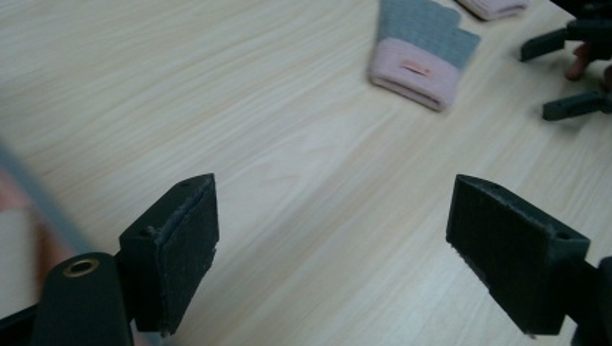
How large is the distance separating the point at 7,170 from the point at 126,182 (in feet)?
0.214

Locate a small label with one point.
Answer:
(414, 67)

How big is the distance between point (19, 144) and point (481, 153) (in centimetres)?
35.6

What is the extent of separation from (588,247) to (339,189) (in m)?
0.176

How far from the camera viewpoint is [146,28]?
275 mm

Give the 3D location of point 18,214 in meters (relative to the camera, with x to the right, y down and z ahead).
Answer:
(-0.150, 0.021, 0.162)

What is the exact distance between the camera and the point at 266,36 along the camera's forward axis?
0.295m

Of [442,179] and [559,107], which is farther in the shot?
[559,107]

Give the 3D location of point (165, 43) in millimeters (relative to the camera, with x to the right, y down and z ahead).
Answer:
(-122, -112, 270)

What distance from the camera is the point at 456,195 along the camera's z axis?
9.3cm

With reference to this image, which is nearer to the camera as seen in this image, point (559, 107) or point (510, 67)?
point (559, 107)

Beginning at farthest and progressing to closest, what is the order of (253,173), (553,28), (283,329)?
(553,28)
(253,173)
(283,329)

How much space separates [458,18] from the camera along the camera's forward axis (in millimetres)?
351

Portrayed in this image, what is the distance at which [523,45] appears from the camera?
33.6 centimetres

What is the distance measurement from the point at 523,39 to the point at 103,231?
1.530 feet

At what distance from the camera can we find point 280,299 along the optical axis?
19.5 cm

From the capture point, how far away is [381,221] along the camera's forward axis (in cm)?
23.1

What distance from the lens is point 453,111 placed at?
295 millimetres
